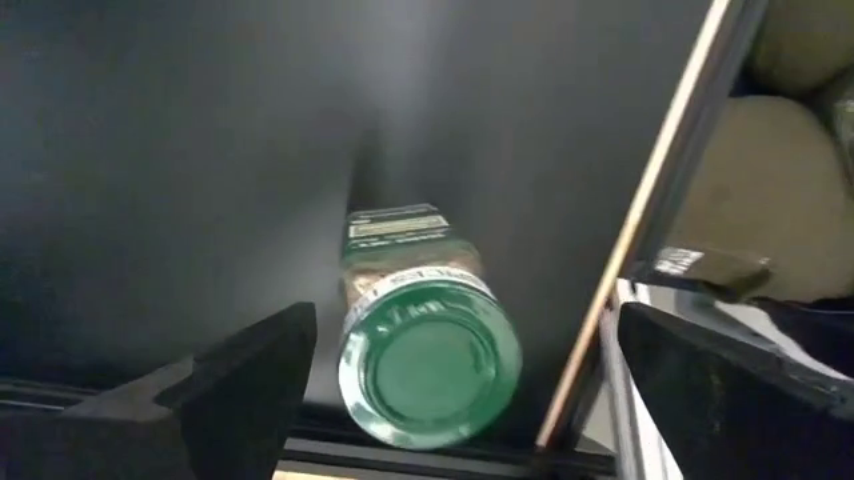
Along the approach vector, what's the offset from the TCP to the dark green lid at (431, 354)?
Around 0.2in forward.
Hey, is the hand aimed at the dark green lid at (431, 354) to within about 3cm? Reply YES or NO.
YES
